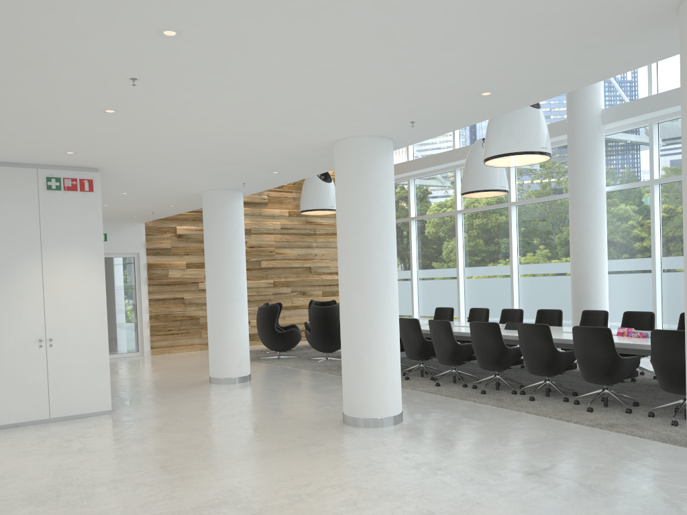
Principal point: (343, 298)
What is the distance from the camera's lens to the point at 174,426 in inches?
265

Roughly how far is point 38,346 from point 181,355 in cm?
673

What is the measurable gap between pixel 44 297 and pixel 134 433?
2072 mm

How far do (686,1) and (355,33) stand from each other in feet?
6.16

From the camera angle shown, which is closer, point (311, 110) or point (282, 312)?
point (311, 110)

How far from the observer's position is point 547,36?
12.5 ft

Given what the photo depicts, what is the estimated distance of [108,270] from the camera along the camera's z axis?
44.3 ft

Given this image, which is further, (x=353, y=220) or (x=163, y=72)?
(x=353, y=220)

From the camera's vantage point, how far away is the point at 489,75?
4.52 m

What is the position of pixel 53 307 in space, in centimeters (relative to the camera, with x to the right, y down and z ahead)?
(-350, 11, 717)

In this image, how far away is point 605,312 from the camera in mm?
9257

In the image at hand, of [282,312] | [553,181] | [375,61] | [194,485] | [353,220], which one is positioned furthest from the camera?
[282,312]

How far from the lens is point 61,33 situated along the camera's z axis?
11.5 feet

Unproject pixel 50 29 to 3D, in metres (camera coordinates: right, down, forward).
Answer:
(-1.70, -1.56, 3.46)

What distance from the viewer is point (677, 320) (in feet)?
34.7

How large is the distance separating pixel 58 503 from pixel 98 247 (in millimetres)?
3816

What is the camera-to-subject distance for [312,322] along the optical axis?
11.6m

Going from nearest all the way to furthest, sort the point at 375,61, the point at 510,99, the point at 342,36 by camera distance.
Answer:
the point at 342,36 → the point at 375,61 → the point at 510,99

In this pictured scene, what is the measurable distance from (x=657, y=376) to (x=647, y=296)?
5.44 metres

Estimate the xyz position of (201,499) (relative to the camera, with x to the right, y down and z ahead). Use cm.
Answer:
(-105, 149, 441)

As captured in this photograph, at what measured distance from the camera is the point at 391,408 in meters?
6.41

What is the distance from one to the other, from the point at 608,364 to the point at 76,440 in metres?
5.80

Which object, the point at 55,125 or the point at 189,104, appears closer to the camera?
the point at 189,104
